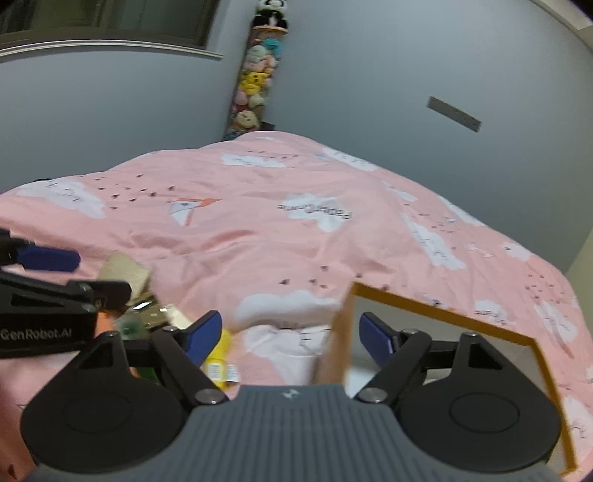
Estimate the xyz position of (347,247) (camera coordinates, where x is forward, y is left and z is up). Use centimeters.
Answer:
(55.5, -11.3, 0.7)

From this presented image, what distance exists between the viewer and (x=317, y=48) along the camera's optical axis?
169.9 centimetres

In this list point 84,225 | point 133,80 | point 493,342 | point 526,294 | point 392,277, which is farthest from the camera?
point 133,80

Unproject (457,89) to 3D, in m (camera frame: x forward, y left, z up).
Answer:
(1.480, -1.190, 1.155)

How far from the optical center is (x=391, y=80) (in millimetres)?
1645

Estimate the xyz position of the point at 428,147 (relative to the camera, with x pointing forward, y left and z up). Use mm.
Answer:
(1761, -1006, 755)

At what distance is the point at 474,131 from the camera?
156.4 centimetres

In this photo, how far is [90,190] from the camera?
441 mm

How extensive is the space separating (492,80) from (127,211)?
2.276 metres

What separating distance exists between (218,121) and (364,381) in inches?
84.11

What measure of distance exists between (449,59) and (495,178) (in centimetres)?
94.1

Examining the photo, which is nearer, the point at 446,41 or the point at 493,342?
the point at 493,342

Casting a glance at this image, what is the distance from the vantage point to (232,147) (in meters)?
0.922

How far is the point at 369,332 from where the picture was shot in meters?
0.120

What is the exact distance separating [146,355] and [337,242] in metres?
0.508

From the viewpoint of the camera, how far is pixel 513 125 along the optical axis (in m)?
1.390

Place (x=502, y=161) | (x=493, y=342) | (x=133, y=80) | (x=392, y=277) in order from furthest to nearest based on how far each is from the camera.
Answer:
(x=502, y=161), (x=133, y=80), (x=392, y=277), (x=493, y=342)

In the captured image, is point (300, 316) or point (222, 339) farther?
point (300, 316)

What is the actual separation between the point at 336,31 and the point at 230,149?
157.3 centimetres

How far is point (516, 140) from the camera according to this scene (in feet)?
4.687

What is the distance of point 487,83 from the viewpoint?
1.353 meters

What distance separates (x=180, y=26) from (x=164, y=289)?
1.776 m

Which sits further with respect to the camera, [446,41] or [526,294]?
[446,41]
